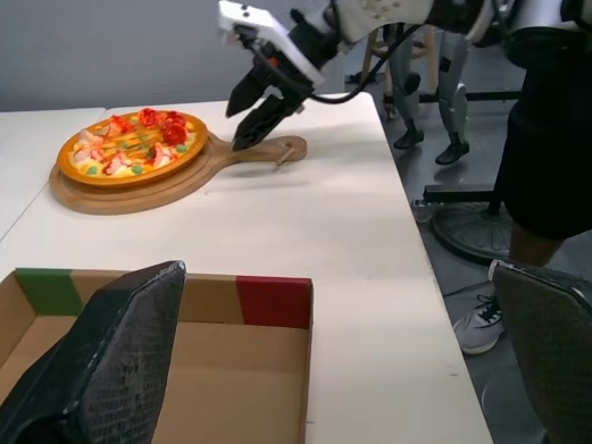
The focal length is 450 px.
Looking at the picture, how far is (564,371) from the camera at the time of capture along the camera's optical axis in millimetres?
74

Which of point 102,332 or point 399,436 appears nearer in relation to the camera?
point 102,332

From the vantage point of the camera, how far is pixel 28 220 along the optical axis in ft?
1.468

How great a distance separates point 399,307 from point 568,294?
268mm

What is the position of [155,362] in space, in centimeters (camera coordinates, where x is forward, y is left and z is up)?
(8.1, 2.6, -2.6)

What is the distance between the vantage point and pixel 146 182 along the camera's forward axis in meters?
0.463

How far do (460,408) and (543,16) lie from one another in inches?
11.50

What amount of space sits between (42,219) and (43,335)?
162mm

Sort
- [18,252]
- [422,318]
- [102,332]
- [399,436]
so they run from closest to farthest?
[102,332] < [399,436] < [422,318] < [18,252]

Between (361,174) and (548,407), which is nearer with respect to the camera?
(548,407)

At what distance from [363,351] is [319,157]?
26.7cm

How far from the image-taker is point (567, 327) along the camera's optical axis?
7.3cm

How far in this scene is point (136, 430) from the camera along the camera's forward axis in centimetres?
7.1

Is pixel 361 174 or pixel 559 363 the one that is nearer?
pixel 559 363

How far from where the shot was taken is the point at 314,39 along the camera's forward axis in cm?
41.6

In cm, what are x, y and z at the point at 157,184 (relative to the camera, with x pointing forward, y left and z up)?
(46.7, 14.3, 3.9)

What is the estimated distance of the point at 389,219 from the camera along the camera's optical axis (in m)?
0.419

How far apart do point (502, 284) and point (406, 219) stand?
12.94 inches

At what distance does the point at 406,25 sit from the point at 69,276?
1.171 ft

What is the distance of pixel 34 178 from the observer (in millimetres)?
514

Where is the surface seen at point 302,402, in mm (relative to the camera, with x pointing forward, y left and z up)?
(263, -4, -107)

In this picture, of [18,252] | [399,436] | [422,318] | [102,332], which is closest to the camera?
[102,332]

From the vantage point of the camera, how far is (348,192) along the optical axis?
0.457 metres
